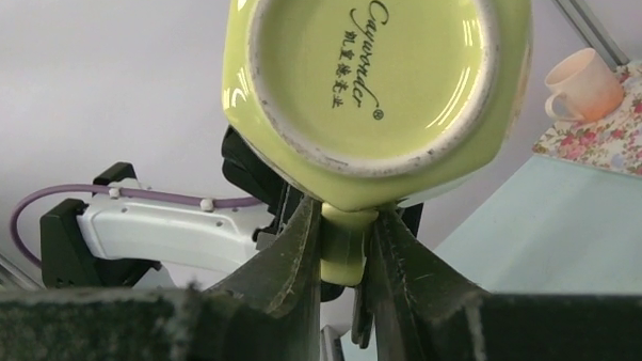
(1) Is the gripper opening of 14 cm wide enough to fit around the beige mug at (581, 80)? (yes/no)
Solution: Yes.
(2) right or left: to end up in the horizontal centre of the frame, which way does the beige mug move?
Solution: Left.
